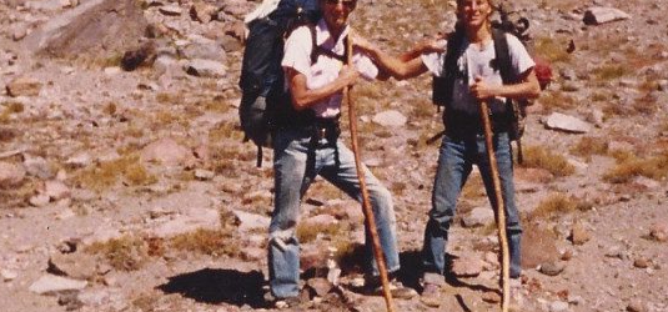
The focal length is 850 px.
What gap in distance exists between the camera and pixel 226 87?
1647cm

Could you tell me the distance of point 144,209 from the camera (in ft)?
37.1

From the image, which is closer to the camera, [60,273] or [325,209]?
[60,273]

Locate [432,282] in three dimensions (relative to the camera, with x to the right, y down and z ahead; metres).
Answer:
(0.98, 1.25, 8.34)

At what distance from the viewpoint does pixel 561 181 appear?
12.3 m

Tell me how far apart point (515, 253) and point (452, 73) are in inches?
79.5

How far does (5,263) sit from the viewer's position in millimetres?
9756

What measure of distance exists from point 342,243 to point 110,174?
13.5 ft

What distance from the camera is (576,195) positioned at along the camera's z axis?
11.5 meters

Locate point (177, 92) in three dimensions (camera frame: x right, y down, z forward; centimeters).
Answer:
(-298, -120, 1628)

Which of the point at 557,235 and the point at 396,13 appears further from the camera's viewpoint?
the point at 396,13

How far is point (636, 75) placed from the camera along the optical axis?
17061 millimetres

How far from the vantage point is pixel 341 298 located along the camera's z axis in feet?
27.1

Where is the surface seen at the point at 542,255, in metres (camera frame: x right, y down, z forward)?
(2.29, 1.09, 9.27)

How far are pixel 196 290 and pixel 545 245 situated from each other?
3.86 meters

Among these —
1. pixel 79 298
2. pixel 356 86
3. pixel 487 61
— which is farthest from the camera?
pixel 356 86

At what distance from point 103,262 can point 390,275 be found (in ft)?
11.2

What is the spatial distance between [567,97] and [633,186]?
4.72 meters

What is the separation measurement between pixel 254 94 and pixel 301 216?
3.99 meters

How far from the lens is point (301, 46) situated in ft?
22.9

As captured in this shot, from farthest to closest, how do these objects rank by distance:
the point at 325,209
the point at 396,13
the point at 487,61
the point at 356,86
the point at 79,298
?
1. the point at 396,13
2. the point at 356,86
3. the point at 325,209
4. the point at 79,298
5. the point at 487,61

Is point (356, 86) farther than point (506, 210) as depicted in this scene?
Yes

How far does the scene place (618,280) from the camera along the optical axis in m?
8.97
